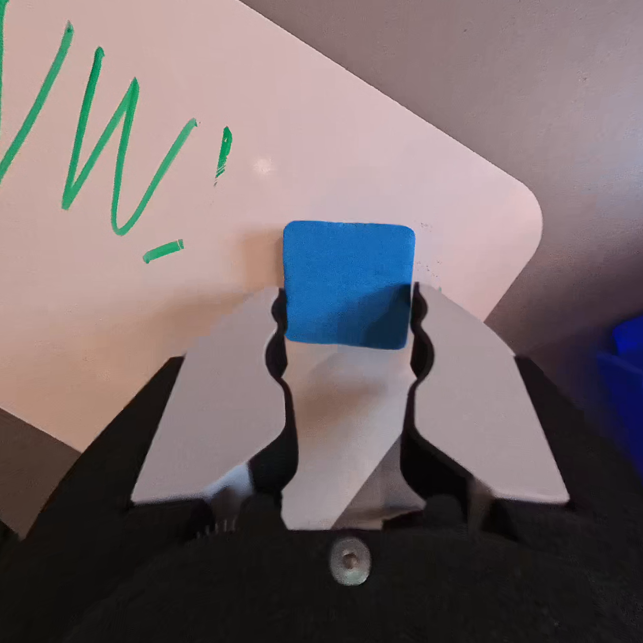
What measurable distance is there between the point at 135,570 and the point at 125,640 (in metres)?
0.010

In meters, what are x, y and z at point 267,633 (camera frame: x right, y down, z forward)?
(-0.006, 0.038, 0.045)

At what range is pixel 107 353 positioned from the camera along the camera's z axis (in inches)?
7.34

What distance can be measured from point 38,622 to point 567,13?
0.681 feet

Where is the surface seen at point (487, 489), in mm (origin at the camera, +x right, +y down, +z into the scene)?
(29, 29, 61)

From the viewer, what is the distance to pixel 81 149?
16.1 cm

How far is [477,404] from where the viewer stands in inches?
3.00

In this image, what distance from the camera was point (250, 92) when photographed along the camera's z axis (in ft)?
0.470

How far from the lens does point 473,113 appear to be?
0.132m

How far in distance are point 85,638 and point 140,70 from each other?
17.9cm

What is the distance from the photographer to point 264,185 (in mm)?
152

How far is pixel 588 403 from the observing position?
0.504 ft

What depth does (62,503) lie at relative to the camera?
6.5cm

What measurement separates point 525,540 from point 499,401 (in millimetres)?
29

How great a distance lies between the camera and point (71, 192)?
16.7 centimetres

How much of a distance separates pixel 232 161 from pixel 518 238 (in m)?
0.124

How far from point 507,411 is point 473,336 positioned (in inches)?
1.05

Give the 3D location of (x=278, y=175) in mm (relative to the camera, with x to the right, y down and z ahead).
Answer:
(-17, -62, 150)
